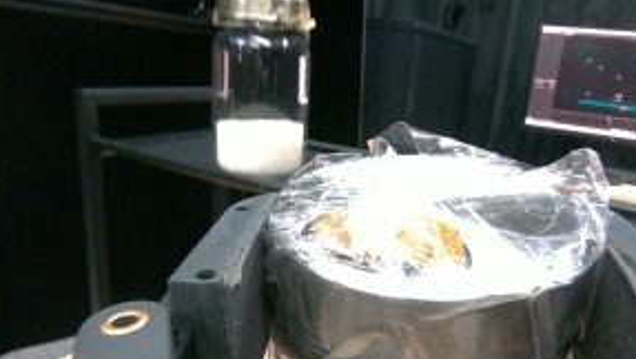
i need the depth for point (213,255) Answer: About 0.08 metres.
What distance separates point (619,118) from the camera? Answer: About 1.66 metres.
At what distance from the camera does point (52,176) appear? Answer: About 1.27 metres.
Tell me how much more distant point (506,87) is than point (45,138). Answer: About 0.86 metres.
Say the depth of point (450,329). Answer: About 0.07 metres.
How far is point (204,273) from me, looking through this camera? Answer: About 0.08 metres.
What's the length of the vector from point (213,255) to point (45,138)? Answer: About 1.32 metres.
